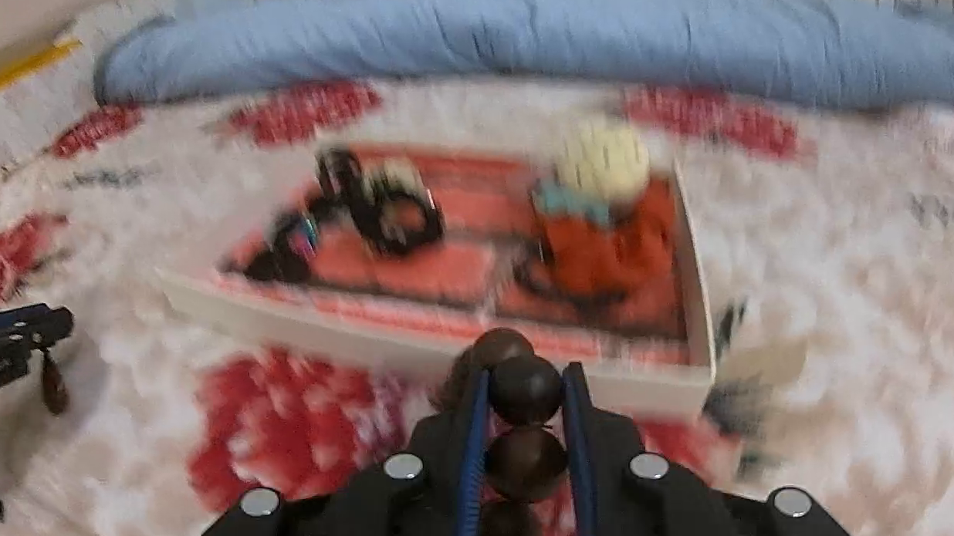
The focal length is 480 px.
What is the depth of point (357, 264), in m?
0.31
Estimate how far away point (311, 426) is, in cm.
20.3
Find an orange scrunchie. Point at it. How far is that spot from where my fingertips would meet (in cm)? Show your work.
Where the fingertips would meet: pixel (527, 383), depth ≈ 12.9 cm
Orange scrunchie: pixel (592, 259), depth ≈ 26.1 cm
Ahead = object depth − fingertip depth = 26.1 − 12.9 = 13.2 cm
Right of the fingertips ≈ 3.7 cm
Down from the fingertips ≈ -3.3 cm
Total distance = √(ahead² + right² + down²) = √(13.2² + 3.7² + (-3.3)²) = 14.1 cm
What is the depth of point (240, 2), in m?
1.02
